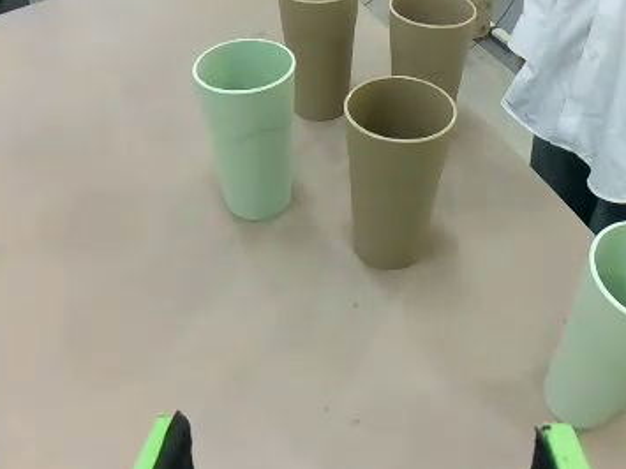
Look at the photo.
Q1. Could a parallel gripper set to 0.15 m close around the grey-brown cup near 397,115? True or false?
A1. true

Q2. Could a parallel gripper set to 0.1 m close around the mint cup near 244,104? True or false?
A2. true

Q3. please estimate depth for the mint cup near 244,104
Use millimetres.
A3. The camera is 506 mm from the mint cup near 244,104.

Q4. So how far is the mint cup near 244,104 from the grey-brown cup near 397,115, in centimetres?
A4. Looks like 13 cm.

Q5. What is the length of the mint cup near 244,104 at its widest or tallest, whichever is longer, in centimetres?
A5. About 17 cm, I think.

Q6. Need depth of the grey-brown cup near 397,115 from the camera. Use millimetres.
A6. Around 529 mm.

